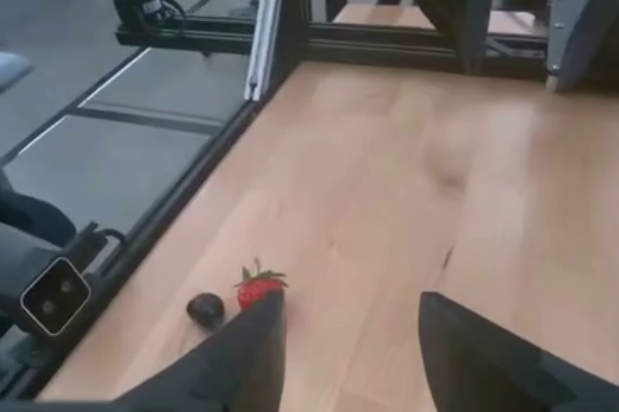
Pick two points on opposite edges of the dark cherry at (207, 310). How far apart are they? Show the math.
Physical size ≈ 2.4 cm
Edge pixels: (195, 322), (220, 298)
Size in the image = √((220 − 195)² + (322 − 298)²) = 35 px
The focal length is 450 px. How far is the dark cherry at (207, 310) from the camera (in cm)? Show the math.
Distance = focal length × physical size ÷ size in the image = 450 × 2.4 ÷ 35 = 30.9 cm
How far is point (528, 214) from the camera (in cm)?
36.6
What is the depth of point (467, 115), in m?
0.471
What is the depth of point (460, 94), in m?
0.502
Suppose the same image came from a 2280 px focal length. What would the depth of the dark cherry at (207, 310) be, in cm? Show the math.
Distance = focal length × physical size ÷ size in the image = 2280 × 2.4 ÷ 35 = 156.3 cm
